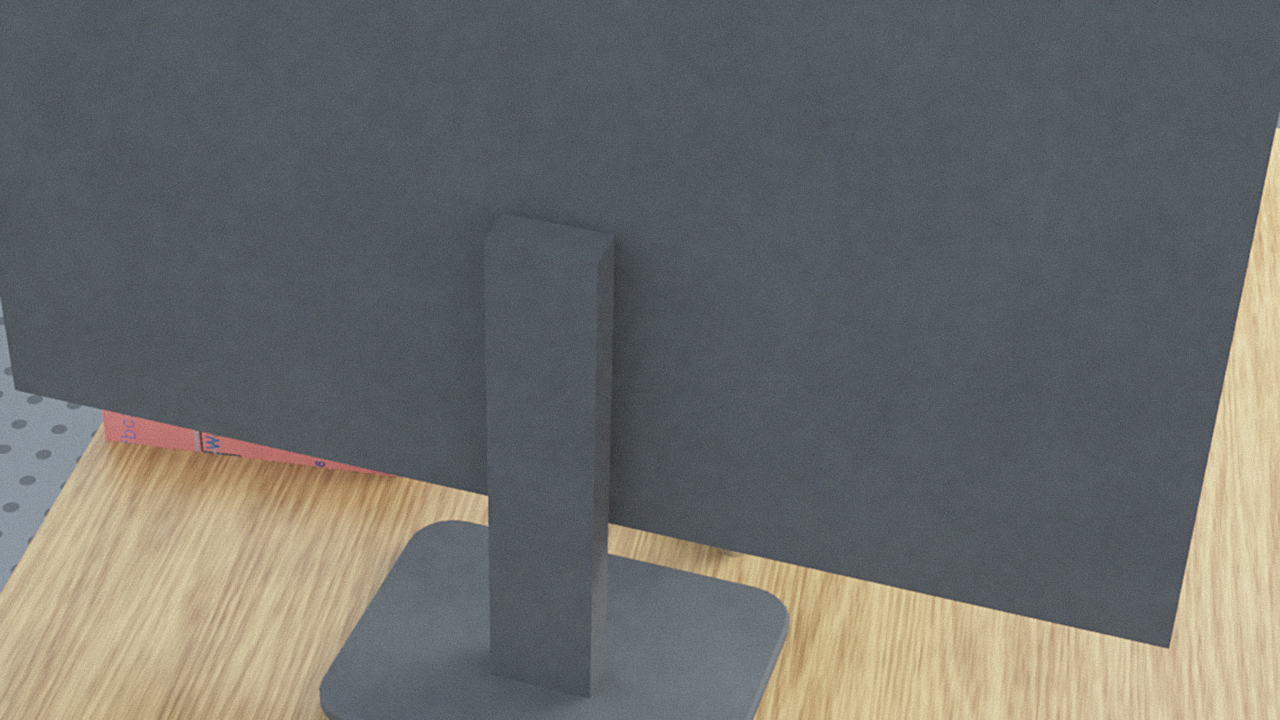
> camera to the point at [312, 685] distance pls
roughly 126.6 centimetres
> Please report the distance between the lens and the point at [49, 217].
roughly 121.5 centimetres
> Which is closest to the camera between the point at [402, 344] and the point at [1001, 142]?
the point at [1001, 142]
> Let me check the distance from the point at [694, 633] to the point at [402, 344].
roughly 23.6 centimetres
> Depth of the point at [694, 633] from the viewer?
roughly 129.1 centimetres
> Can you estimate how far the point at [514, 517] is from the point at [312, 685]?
roughly 16.1 centimetres
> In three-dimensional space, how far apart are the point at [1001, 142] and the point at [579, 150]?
roughly 19.4 centimetres
